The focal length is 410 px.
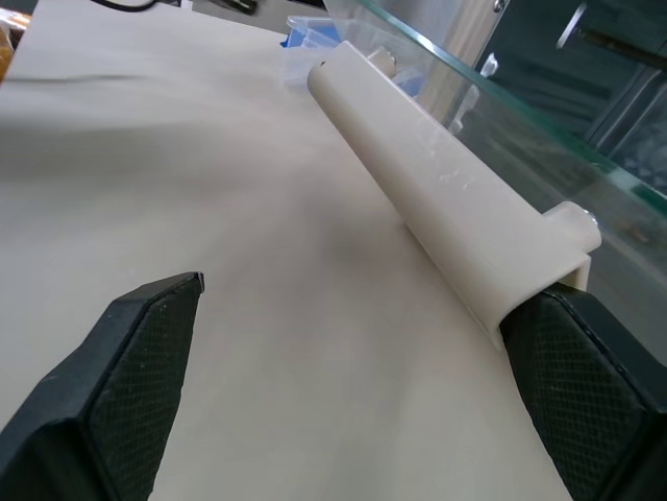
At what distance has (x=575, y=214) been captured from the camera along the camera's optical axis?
102 mm

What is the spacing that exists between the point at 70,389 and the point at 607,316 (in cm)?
8.6

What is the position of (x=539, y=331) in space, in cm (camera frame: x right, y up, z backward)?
(4.0, -1.5, -7.7)

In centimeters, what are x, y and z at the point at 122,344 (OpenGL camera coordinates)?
(-3.3, -1.5, -6.5)

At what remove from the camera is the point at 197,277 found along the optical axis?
101 mm

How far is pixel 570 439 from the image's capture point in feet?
0.225

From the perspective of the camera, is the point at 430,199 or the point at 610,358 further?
the point at 430,199

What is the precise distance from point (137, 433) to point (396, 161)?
0.091 m

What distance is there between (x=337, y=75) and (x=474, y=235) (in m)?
0.088

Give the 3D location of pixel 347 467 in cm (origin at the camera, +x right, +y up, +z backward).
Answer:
(0.7, -8.1, -15.3)

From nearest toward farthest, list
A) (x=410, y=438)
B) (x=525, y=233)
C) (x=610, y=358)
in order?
(x=610, y=358), (x=525, y=233), (x=410, y=438)

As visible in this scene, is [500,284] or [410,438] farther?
[410,438]

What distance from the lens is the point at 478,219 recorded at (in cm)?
9.4

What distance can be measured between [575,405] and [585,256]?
0.030 meters

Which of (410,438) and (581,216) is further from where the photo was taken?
(410,438)

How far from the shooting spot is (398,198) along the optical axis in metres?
0.117

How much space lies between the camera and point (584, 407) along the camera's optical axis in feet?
0.216

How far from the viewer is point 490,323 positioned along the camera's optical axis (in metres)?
0.087

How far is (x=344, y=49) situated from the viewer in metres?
0.156

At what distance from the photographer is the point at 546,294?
78 mm

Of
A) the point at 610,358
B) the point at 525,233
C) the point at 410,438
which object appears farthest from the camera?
the point at 410,438

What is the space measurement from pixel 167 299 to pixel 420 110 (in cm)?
8.9
